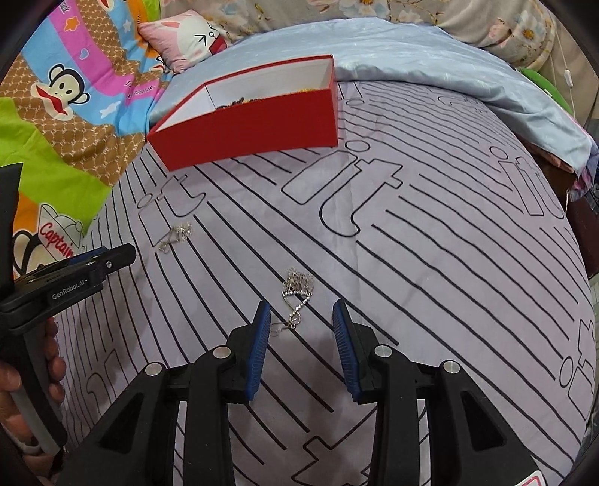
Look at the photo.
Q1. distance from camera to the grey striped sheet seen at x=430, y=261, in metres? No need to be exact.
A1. 0.14 m

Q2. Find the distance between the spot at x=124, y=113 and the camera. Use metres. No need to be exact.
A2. 0.38 m

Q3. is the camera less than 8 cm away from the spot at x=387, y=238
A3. no

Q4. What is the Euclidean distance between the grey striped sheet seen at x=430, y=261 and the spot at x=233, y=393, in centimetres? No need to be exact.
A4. 14 cm

